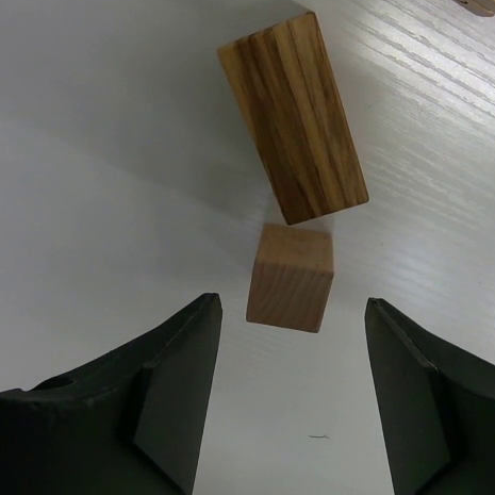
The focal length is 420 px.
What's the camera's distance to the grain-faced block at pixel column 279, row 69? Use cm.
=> It's 12 cm away.
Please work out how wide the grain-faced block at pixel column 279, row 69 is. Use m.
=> It's about 0.03 m across.
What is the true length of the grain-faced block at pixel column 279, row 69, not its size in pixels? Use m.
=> About 0.06 m, I think.
